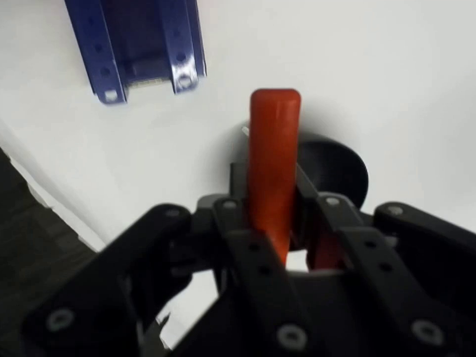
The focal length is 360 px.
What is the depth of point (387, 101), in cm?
41.3
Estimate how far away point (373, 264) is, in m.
0.089
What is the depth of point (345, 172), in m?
0.420
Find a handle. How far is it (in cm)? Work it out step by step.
Location: (274, 134)
Edges: (246, 174), (295, 178)
Size in the image = √((295 - 246)² + (178 - 174)²) = 49 px
Physical size ≈ 1.8 cm
Depth = focal length × physical size / size in the image = 360 × 1.8 / 49 = 13.2 cm
